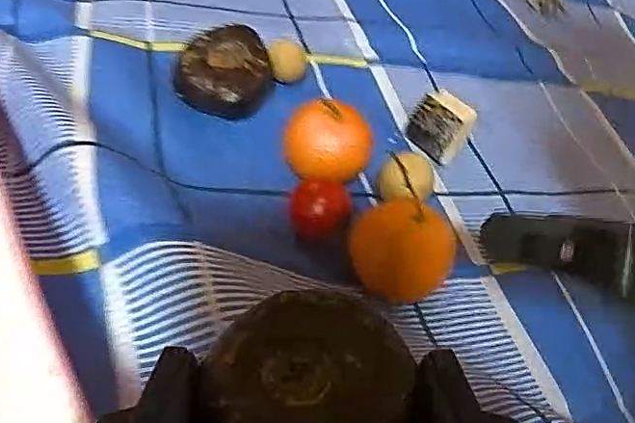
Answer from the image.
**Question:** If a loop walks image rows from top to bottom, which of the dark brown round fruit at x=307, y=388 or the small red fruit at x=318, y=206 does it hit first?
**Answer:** the small red fruit

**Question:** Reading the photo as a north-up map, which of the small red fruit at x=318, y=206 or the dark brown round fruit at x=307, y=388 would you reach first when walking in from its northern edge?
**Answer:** the small red fruit

